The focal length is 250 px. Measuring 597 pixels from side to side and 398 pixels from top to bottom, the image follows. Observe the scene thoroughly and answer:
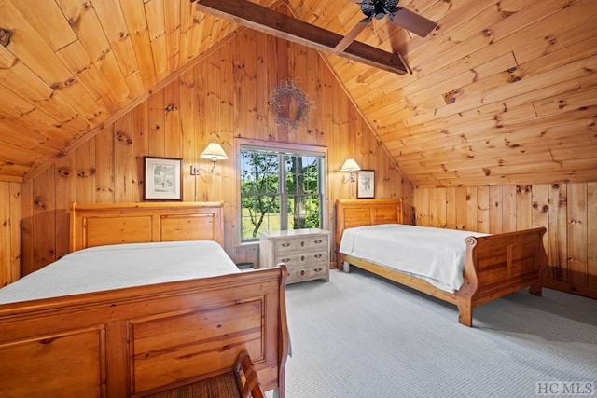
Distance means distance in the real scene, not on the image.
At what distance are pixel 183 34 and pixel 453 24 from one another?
2.82 metres

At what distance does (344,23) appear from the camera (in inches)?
133

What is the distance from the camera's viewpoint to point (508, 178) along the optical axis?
3.61 m

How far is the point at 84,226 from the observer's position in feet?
8.38

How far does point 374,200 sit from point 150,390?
157 inches

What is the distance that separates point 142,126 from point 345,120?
307cm

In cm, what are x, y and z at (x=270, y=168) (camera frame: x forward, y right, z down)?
(385, -45, -48)

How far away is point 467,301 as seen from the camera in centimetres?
230

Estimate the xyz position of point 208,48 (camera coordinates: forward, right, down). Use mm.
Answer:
(3221, -1179, -1980)

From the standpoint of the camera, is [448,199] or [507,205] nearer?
[507,205]

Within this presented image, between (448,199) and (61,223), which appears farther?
(448,199)

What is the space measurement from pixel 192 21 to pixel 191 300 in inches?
103

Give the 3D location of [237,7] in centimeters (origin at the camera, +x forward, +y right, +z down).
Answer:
(230, -57, -179)

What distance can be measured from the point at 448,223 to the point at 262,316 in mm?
4310

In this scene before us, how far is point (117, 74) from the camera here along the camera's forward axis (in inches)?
83.7

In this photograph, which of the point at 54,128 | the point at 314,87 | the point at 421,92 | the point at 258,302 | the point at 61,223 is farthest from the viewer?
the point at 314,87

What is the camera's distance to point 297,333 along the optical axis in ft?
7.23

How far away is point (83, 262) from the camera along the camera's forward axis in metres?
1.89

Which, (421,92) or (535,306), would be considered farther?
(421,92)

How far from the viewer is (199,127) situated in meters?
3.25

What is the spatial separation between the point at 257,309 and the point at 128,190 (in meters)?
2.48

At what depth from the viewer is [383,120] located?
13.8 ft

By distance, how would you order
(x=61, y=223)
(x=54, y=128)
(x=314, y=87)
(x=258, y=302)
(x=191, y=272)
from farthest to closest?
1. (x=314, y=87)
2. (x=61, y=223)
3. (x=54, y=128)
4. (x=191, y=272)
5. (x=258, y=302)
